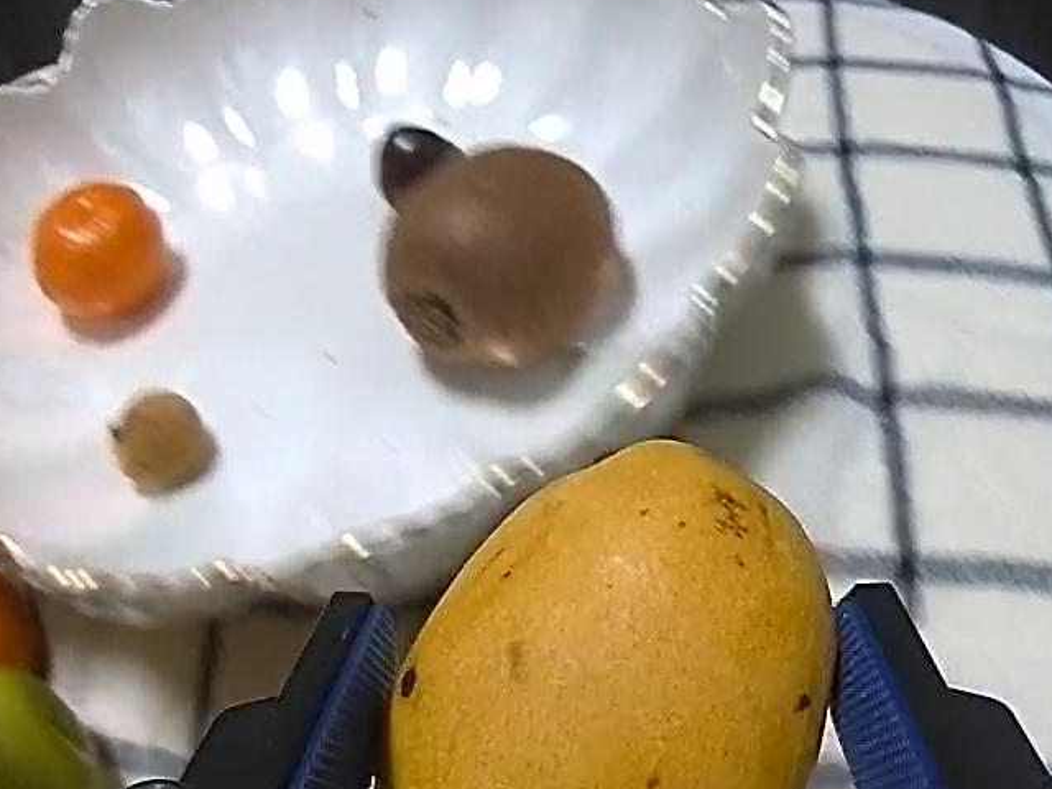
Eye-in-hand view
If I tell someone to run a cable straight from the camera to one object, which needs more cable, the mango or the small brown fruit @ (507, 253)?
the small brown fruit
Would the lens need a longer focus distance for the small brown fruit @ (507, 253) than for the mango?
yes
